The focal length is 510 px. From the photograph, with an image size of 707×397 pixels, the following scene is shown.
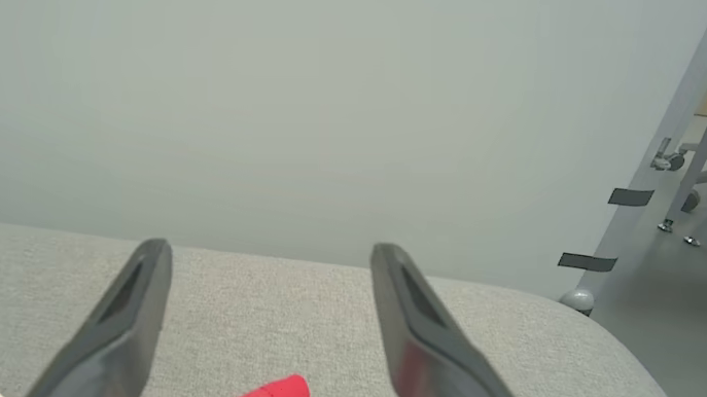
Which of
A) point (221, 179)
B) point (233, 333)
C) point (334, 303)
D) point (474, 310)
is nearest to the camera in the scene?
point (233, 333)

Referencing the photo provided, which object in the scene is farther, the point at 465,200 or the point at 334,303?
the point at 465,200

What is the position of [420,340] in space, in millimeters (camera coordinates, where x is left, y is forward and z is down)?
(-10, 84, 23)

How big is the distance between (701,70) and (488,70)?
0.680ft

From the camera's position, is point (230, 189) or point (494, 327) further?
point (230, 189)

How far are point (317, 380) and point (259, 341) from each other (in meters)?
0.046

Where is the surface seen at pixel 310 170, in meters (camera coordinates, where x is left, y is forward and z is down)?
(0.053, 0.613, -0.034)

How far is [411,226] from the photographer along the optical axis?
656 millimetres

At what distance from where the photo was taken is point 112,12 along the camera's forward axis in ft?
1.679

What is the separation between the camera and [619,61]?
567 millimetres

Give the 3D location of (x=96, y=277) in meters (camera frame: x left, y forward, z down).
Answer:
(0.193, 0.352, 0.060)

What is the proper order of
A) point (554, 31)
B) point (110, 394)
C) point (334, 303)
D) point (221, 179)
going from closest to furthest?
1. point (110, 394)
2. point (334, 303)
3. point (554, 31)
4. point (221, 179)

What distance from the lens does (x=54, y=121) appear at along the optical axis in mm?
566

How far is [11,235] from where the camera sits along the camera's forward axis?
38.1cm

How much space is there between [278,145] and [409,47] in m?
0.178

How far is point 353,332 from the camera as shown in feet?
1.188

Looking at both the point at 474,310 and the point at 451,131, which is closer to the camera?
the point at 474,310

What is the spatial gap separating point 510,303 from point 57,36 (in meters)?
0.539

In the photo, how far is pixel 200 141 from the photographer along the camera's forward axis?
0.587 metres

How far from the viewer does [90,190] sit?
24.08 inches

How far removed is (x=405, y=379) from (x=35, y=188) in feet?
2.217

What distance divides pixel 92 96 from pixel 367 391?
1.521ft

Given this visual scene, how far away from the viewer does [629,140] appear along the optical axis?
61.0 centimetres
